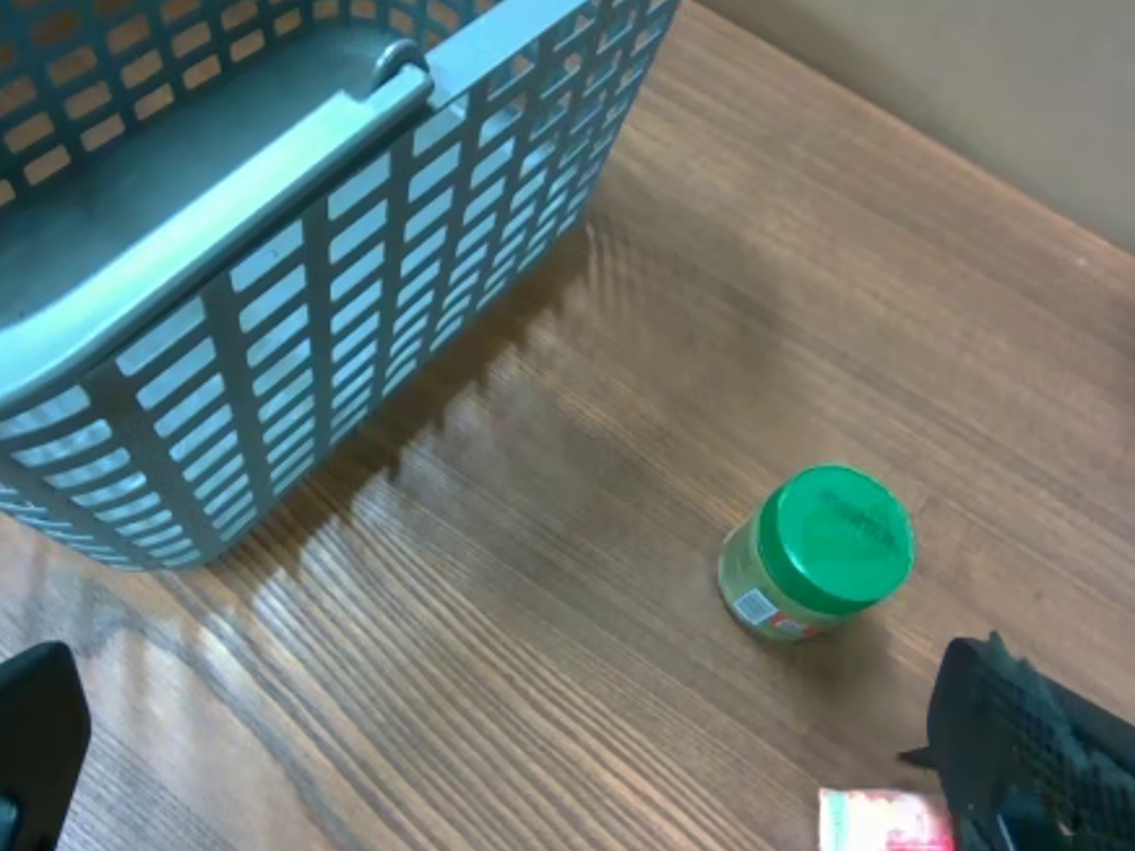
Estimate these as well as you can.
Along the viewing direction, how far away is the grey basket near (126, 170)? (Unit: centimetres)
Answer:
51.0 cm
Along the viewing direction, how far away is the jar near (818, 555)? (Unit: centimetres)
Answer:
37.5 cm
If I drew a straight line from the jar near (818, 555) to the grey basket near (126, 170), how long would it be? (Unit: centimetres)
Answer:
44.5 cm
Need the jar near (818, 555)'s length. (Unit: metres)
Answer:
0.096 m
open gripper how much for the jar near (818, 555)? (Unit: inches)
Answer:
2.5 in
